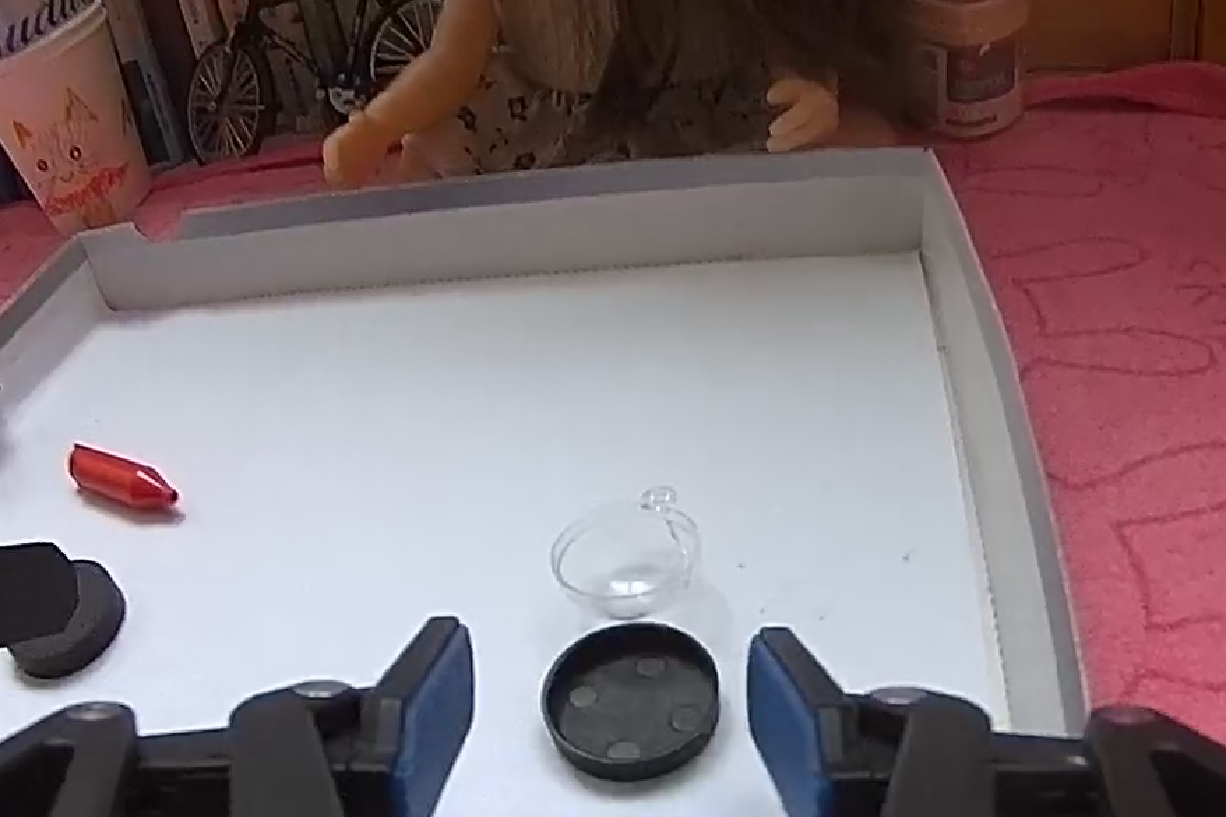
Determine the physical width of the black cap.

Just about 3.4 centimetres.

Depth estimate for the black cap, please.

Maybe 19.2 centimetres.

